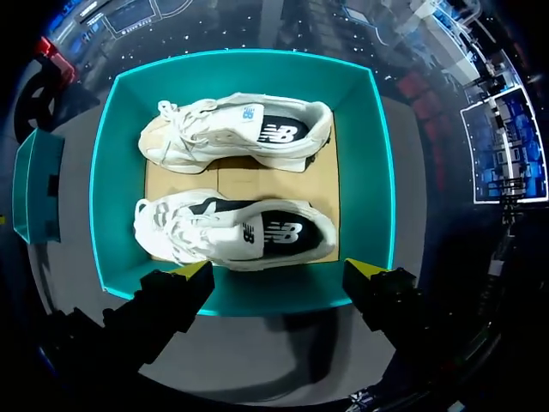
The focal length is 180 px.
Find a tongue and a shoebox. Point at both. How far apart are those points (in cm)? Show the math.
Tongue: pixel (241, 242), depth ~ 19.5 cm
Shoebox: pixel (238, 178), depth ~ 29.1 cm
Gap across the image ~ 8.5 cm
Depth gap = 29.1 - 19.5 = 9.6 cm
Distance = sqrt(gap across the image**2 + depth gap**2) = sqrt(8.5**2 + 9.6**2) = 12.8 cm
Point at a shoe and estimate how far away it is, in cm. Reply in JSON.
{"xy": [280, 130], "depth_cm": 25.5}
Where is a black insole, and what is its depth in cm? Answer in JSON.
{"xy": [290, 233], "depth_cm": 24.9}
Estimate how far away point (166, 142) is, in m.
0.20
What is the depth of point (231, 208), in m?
0.20
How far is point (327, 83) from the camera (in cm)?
22.9
